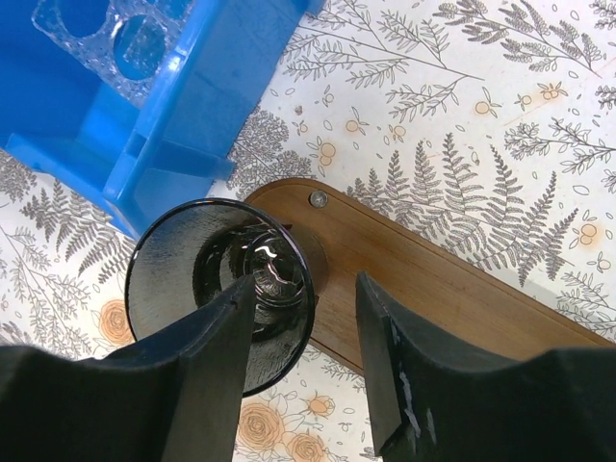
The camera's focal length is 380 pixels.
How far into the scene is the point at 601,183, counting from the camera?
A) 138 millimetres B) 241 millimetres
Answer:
B
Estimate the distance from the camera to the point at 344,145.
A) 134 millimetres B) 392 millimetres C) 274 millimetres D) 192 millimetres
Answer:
C
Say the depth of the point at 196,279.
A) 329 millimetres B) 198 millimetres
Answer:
B
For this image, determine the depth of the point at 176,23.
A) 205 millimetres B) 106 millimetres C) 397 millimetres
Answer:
A
